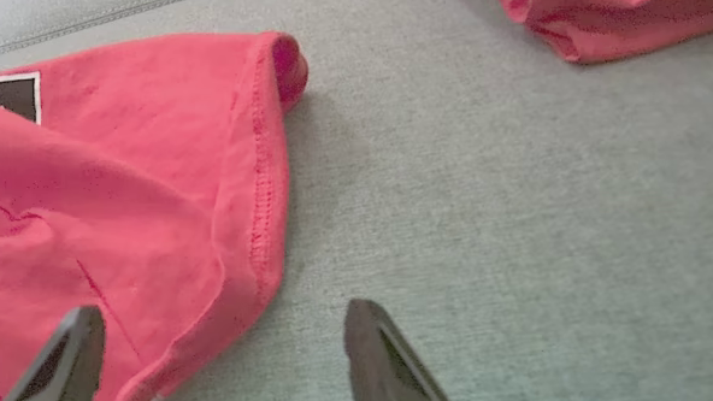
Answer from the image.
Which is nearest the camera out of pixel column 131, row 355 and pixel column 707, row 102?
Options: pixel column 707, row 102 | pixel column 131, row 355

pixel column 131, row 355

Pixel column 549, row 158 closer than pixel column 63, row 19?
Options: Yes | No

Yes

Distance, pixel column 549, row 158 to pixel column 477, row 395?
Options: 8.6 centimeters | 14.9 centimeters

8.6 centimeters

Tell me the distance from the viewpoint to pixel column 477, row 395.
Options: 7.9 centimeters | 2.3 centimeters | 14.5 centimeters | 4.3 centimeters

14.5 centimeters

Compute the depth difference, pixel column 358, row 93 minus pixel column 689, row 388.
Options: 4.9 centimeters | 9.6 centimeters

9.6 centimeters

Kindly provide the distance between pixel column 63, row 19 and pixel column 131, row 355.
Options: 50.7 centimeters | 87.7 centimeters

50.7 centimeters

